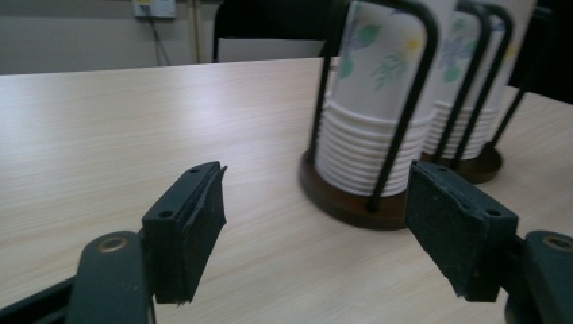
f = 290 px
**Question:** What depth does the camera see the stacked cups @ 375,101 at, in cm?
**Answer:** Around 17.0 cm

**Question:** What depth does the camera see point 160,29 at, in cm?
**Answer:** Around 133.0 cm

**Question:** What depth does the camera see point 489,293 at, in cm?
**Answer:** Around 7.0 cm

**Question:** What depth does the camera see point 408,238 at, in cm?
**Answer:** Around 18.8 cm

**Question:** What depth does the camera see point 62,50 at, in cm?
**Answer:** Around 119.5 cm

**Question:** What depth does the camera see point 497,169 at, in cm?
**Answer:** Around 24.7 cm

